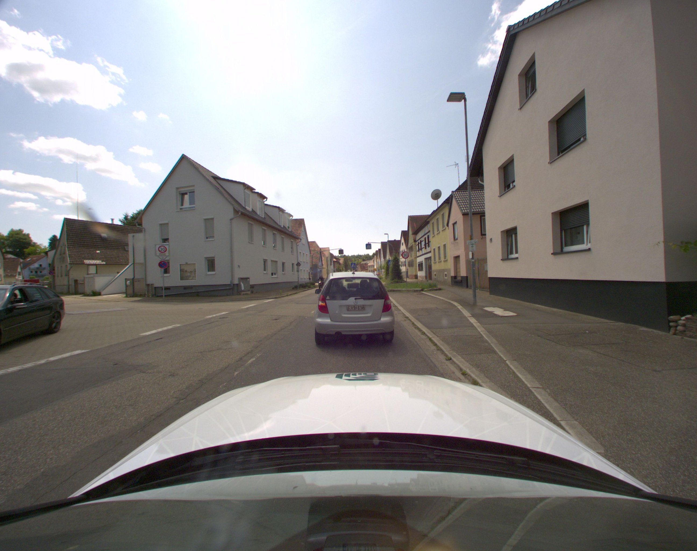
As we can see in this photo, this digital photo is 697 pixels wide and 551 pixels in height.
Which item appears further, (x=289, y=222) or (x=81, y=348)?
(x=289, y=222)

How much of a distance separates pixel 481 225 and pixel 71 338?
67.3 feet

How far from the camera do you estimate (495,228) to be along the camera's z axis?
39.9 ft

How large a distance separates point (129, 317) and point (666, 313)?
15583 mm

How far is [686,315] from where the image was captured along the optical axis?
15.3 feet

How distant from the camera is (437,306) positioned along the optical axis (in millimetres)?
11005

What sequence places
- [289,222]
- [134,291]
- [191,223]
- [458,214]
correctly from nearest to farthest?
[458,214] < [191,223] < [134,291] < [289,222]

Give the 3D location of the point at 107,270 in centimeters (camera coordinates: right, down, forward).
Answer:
(-3181, -43, 3372)

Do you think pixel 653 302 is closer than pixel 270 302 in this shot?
Yes

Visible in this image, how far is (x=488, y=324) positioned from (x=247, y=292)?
18908 millimetres

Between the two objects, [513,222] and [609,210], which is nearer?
[609,210]

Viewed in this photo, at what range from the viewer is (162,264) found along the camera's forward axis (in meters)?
19.5

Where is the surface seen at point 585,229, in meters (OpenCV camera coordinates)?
(6.37, -1.21, 7.16)

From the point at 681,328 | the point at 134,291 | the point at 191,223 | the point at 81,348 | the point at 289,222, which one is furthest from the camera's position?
the point at 289,222

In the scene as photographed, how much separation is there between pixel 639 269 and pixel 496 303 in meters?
4.91

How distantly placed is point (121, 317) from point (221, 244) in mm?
10631

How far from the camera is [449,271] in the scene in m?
23.3

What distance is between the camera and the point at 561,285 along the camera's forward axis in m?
7.83

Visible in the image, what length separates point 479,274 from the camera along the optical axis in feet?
52.8

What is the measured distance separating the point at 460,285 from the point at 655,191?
15.1 meters

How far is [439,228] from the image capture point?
84.5 ft

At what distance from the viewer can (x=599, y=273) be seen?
642 cm

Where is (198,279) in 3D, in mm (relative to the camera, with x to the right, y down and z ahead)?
(-12257, 448, 20647)
